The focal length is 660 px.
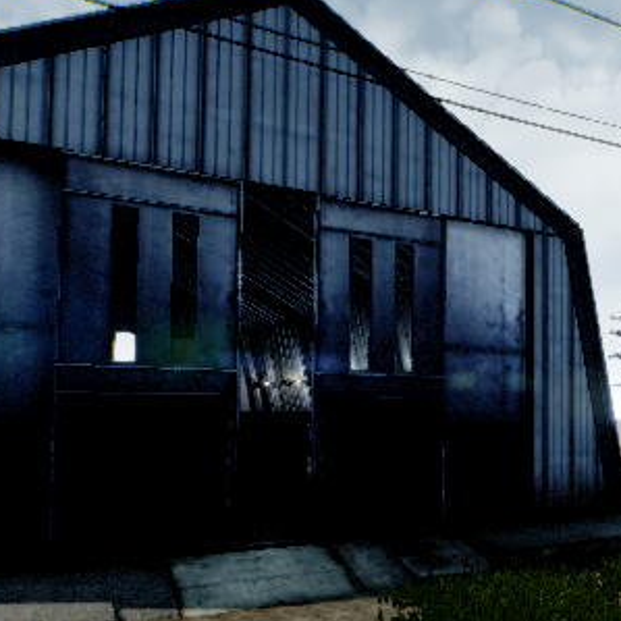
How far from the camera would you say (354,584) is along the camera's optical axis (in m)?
16.7

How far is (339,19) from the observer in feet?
71.1

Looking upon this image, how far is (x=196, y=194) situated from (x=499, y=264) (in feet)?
34.9

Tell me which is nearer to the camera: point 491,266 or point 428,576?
point 428,576

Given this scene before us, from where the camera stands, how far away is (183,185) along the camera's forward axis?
63.9 feet

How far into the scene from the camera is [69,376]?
17.8m

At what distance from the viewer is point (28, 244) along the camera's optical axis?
18.5 metres

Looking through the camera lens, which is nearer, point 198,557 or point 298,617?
point 298,617

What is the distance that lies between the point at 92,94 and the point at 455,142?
1146cm

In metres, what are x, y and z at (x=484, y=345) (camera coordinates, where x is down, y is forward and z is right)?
(1.26, 22.63, 6.20)

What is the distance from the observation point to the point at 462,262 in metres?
22.7

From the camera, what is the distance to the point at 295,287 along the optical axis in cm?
4647

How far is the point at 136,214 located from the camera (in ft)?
152

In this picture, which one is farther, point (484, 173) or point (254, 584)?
point (484, 173)

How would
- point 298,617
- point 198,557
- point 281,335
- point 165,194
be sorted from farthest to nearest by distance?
point 281,335
point 165,194
point 198,557
point 298,617

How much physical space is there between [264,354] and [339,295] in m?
42.1

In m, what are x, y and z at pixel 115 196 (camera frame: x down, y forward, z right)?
(-2.91, 18.81, -4.96)

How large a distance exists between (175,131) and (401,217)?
725 centimetres

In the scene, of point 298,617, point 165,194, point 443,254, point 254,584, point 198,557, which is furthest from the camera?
point 443,254

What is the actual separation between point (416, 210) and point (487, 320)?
454 centimetres

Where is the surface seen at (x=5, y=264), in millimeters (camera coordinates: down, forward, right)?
(-1047, 18269, -7525)

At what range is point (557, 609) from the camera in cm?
1379

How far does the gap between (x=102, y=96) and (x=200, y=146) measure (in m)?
2.68
